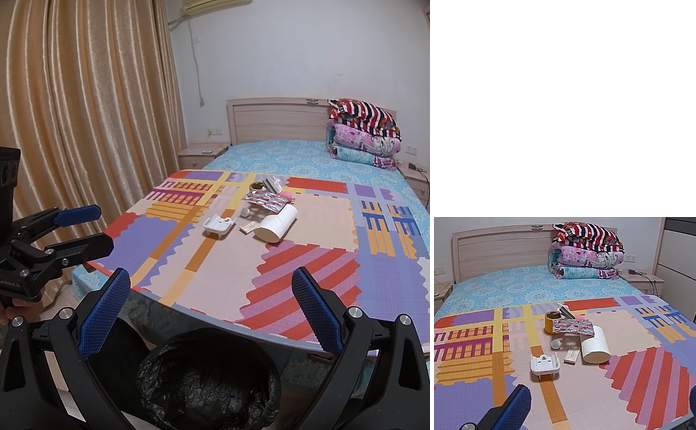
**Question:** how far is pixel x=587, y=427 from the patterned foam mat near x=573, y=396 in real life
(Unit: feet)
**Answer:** approx. 0.2 ft

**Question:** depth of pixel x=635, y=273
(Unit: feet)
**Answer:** approx. 7.3 ft

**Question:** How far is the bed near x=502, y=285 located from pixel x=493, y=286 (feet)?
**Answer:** approx. 0.3 ft

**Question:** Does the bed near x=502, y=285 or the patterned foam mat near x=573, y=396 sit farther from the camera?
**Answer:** the bed

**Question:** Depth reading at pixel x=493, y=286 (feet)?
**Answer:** approx. 5.3 ft

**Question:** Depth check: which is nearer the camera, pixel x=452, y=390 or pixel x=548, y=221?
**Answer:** pixel x=452, y=390

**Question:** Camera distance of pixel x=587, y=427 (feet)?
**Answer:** approx. 0.9 ft

